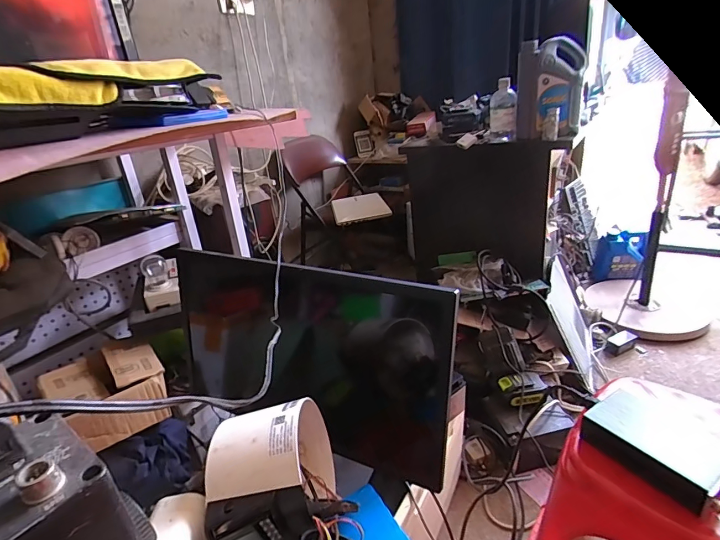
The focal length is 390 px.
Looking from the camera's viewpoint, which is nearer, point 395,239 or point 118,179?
point 118,179

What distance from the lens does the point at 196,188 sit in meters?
1.264

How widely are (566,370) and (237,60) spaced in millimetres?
1610

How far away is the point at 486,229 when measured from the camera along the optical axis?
49.69 inches

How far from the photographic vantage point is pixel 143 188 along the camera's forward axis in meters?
1.334

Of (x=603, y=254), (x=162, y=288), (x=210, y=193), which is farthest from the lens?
(x=603, y=254)

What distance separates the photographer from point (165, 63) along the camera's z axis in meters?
0.610

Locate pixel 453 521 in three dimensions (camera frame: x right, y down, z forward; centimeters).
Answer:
(21.4, 57.4, 89.8)

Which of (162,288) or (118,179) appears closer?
(162,288)

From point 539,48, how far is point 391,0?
1.541 metres

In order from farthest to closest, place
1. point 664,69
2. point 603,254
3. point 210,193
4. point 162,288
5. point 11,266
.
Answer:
point 603,254 → point 664,69 → point 210,193 → point 162,288 → point 11,266

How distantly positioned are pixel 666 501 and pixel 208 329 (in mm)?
969

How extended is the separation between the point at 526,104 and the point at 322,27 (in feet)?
4.492

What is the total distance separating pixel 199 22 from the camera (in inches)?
56.34

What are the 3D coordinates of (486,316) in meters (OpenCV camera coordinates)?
(0.368, 0.135, 1.140)

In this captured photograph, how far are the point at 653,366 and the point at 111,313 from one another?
1.713 m

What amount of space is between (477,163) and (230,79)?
1.047 m

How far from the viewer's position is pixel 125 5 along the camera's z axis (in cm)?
117.8

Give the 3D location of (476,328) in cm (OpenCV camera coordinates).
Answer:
(33.7, 17.0, 113.8)

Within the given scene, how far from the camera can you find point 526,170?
1.185 meters

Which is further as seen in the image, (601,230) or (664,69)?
(601,230)

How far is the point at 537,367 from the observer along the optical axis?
3.581 ft

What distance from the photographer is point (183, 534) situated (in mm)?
382
